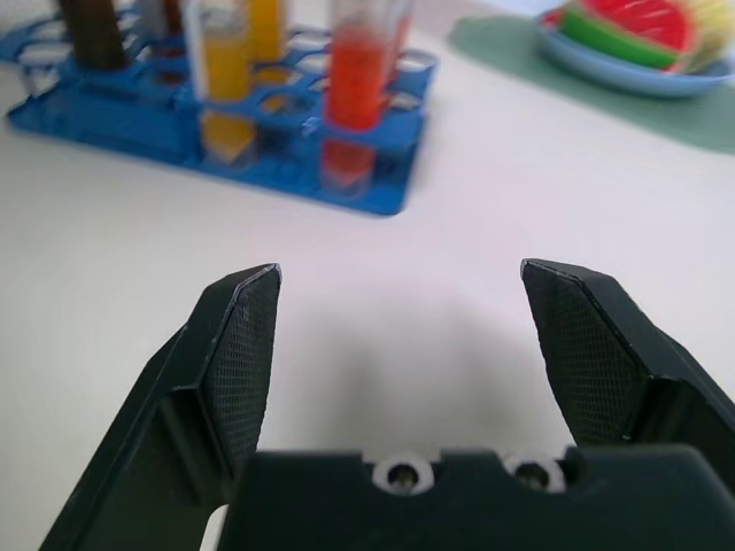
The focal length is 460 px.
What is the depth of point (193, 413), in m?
0.062
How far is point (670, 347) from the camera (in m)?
0.064
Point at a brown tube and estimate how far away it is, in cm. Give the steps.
Location: (90, 20)
Endpoints: (72, 38), (117, 27)
Span in pixels = sqrt((117 - 72)^2 + (38 - 27)^2) = 46 px
Physical span ≈ 2.3 cm
Distance from the camera = focal length * physical span / span in pixels = 460 * 2.3 / 46 = 23.0 cm
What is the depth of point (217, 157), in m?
0.254
